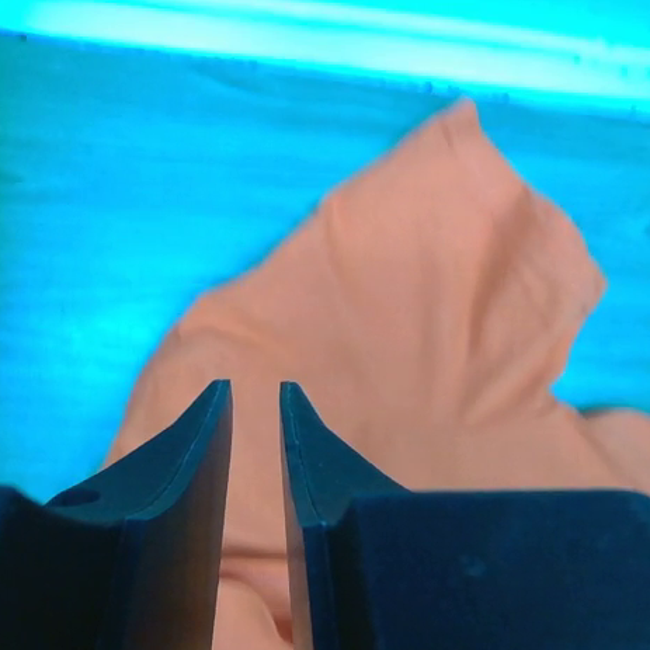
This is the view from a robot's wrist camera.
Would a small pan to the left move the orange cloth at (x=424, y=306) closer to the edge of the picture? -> Yes.
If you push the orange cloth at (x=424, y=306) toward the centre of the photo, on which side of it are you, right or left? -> Right.
